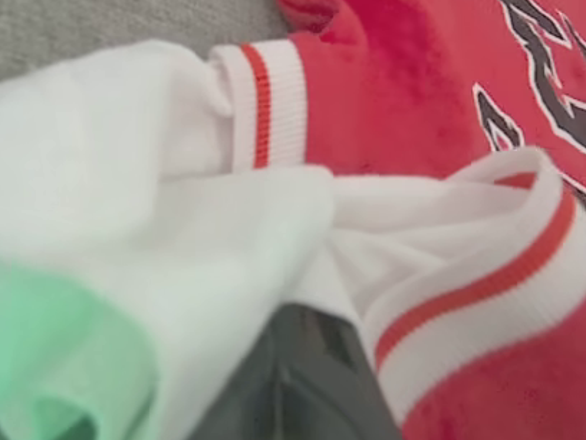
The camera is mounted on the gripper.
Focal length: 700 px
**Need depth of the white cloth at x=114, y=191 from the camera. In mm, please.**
90 millimeters

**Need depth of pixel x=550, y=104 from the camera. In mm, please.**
238 millimeters

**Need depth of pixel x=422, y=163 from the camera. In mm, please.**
152 millimeters

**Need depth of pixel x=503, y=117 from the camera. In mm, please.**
205 millimeters

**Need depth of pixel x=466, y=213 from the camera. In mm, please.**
108 millimeters

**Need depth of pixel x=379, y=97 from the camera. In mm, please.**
149 millimeters

